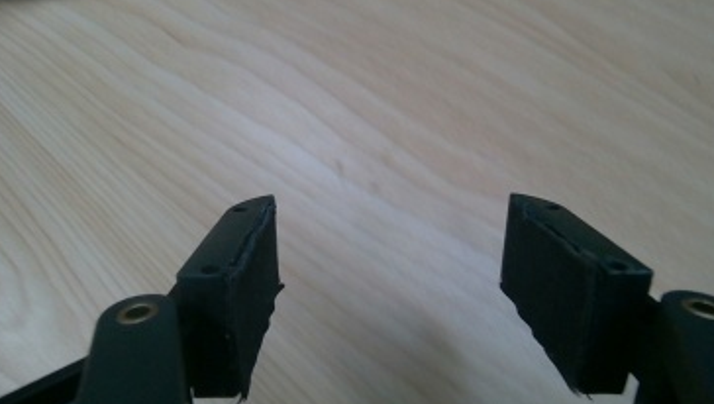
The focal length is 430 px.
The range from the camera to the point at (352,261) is 13.8 cm.
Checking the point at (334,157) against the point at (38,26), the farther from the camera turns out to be the point at (38,26).
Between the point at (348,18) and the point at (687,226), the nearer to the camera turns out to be the point at (687,226).
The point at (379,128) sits 16.6 cm from the camera.
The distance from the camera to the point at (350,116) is 16.9 cm.
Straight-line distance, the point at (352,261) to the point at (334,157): 4.2 cm.
